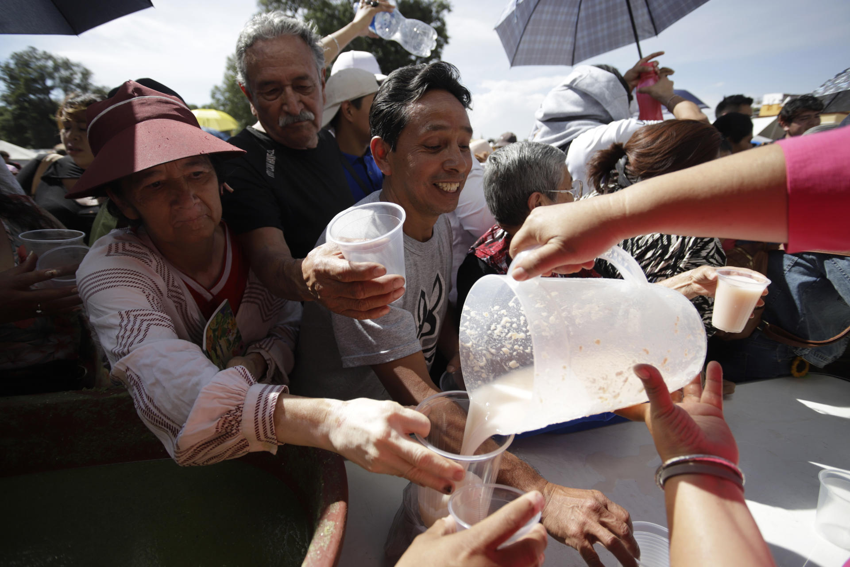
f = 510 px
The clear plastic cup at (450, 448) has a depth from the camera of 24 in.
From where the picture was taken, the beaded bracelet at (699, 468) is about 16 in away.
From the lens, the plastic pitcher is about 19 in away.
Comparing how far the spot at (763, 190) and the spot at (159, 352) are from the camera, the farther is the spot at (159, 352).
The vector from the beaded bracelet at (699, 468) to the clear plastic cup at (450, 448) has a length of 11 in.
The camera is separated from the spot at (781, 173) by 16 in.
